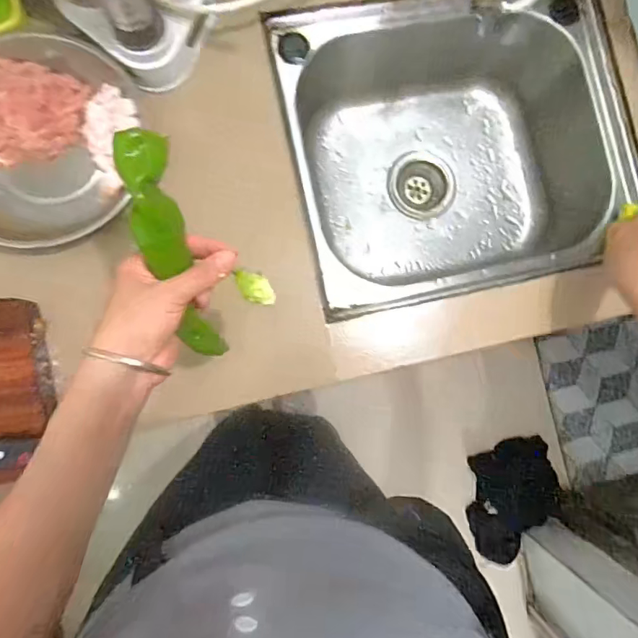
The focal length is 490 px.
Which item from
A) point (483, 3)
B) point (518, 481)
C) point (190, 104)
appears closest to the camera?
point (483, 3)

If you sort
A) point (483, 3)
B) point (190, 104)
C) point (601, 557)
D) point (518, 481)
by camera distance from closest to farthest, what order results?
point (483, 3)
point (190, 104)
point (601, 557)
point (518, 481)

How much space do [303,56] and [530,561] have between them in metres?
1.35

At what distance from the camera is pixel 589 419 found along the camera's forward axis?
141.1 cm

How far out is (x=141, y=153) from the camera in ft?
1.09

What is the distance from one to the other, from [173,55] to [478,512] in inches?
52.85

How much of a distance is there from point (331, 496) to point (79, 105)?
52.9cm

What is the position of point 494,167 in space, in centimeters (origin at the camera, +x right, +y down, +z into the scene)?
(28.1, -24.2, 75.4)

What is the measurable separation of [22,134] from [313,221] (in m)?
0.31

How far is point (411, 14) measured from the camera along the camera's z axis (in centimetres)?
59.5

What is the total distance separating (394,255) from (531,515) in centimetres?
98.7

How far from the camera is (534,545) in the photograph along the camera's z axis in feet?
4.29

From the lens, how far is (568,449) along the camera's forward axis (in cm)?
143.0

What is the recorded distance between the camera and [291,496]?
602 mm

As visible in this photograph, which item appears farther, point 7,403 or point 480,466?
point 480,466

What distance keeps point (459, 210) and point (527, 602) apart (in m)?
1.15

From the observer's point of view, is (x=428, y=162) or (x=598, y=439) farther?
(x=598, y=439)

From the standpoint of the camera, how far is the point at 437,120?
756mm

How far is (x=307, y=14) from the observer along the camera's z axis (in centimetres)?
58.0

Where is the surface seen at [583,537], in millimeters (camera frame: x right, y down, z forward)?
(667, 547, 1220)

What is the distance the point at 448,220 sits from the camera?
767 mm

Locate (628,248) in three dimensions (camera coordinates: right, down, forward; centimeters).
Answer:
(30.1, -6.9, 45.7)
